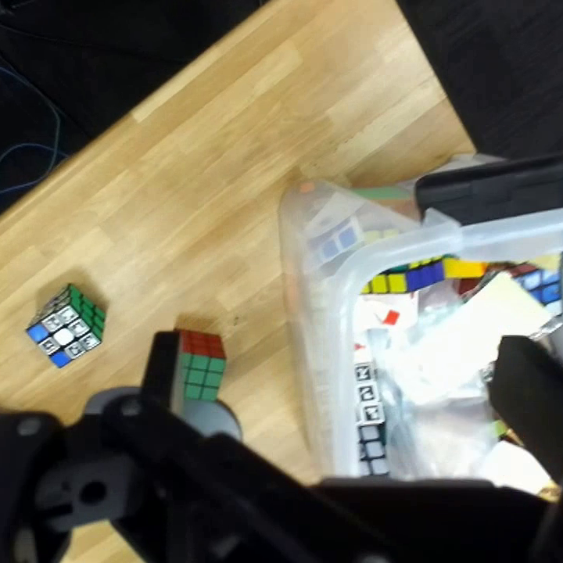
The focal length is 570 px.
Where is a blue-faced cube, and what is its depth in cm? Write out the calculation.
Location: (66, 325)
Opposite edges: (43, 350), (94, 304)
Span in pixels = sqrt((94 - 43)**2 + (350 - 304)**2) = 69 px
True span ~ 6.9 cm
Distance from the camera = focal length * true span / span in pixels = 570 * 6.9 / 69 = 57.0 cm
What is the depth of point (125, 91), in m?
1.271
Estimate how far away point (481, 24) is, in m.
1.290
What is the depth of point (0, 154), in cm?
128.8
